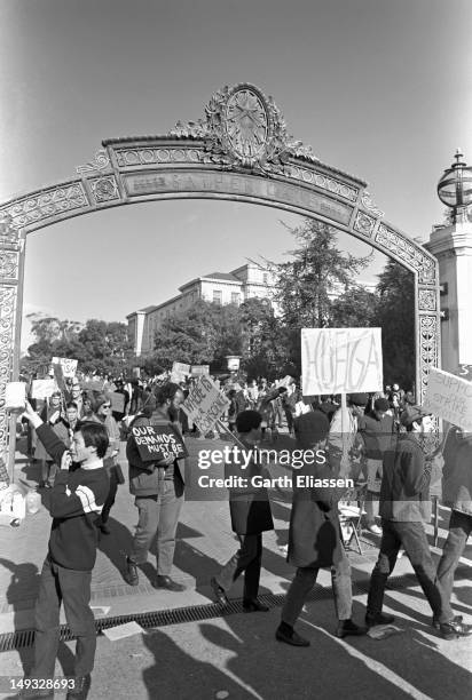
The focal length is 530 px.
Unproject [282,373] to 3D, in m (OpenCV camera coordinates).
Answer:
(2.36, 1.20, 26.84)

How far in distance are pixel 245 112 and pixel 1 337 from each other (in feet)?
18.2

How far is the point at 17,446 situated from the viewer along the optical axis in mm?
14953

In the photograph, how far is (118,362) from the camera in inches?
2584

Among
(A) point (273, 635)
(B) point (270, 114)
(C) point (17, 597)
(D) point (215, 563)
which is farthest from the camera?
(B) point (270, 114)

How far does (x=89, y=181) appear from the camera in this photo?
837cm

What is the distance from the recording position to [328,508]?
13.1 ft

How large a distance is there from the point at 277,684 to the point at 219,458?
2.36 meters

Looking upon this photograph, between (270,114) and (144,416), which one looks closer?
(144,416)

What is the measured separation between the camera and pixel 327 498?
156 inches

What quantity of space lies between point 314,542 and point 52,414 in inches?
281

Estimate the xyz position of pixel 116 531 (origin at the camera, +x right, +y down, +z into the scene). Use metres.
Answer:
(-1.58, 2.40, 6.96)

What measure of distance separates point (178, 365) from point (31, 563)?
930cm

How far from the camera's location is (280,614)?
447 centimetres

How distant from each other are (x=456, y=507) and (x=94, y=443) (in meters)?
3.05

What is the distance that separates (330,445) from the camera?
7160 mm

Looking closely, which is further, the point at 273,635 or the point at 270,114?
the point at 270,114

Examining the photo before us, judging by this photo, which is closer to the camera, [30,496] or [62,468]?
[62,468]

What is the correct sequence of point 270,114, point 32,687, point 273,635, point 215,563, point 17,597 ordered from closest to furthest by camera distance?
point 32,687, point 273,635, point 17,597, point 215,563, point 270,114

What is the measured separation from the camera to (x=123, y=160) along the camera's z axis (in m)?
8.55

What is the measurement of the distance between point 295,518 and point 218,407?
75.3 inches

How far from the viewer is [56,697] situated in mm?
3268

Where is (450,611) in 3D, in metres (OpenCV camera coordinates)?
(1.69, 2.06, 4.15)
